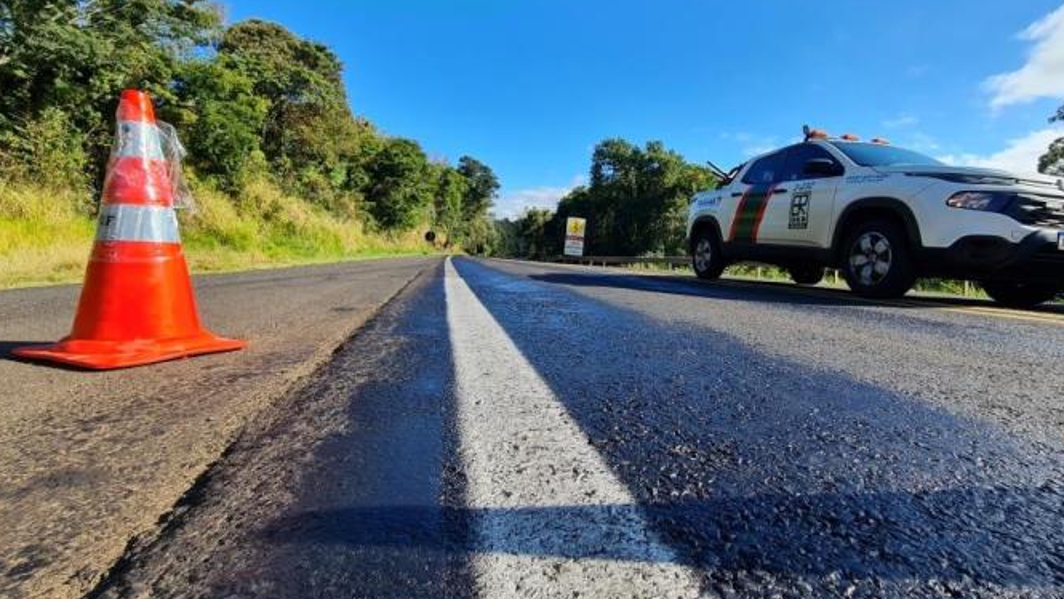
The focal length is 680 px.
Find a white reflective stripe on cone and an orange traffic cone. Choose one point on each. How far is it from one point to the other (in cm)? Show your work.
White reflective stripe on cone: at (138, 223), depth ≈ 201.8 cm
Orange traffic cone: at (135, 265), depth ≈ 197.9 cm
Offset across the image ≈ 12.6 cm
Depth offset = 201.8 - 197.9 = 3.9 cm
Total distance = √(offset across the image² + depth offset²) = √(12.6² + 3.9²) = 13.2 cm
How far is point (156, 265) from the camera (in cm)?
200.6
